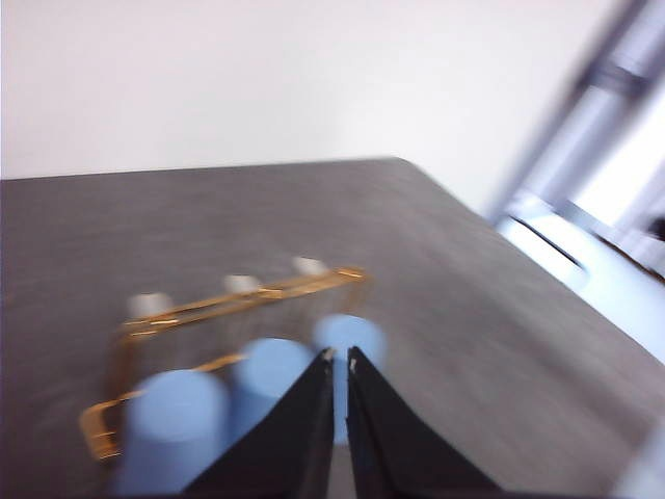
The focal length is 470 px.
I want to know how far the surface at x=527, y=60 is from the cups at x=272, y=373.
130.2 centimetres
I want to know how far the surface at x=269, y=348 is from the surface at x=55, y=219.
42.6 centimetres
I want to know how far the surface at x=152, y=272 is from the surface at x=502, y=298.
58.9 centimetres
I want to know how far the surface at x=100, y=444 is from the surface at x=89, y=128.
46.1 centimetres
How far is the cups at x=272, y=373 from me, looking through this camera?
37.4 centimetres
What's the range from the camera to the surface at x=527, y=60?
134.8 centimetres
